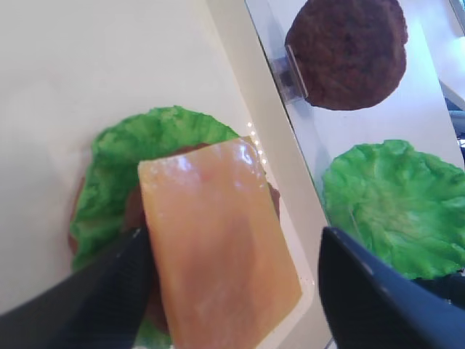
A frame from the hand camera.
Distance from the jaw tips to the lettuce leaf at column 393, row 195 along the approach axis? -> 142 millimeters.
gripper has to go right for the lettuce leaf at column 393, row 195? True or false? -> True.
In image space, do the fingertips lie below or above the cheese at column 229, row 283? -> Above.
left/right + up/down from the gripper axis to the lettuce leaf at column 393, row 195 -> Right by 123 millimeters and down by 57 millimeters.
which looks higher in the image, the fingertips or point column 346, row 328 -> The fingertips.
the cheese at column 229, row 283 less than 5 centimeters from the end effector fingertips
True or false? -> True.
